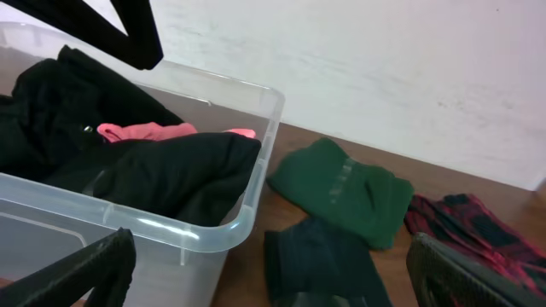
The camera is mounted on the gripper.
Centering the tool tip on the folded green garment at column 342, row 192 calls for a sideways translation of nine centimetres to the right.
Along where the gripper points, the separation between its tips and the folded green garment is twenty-three centimetres.
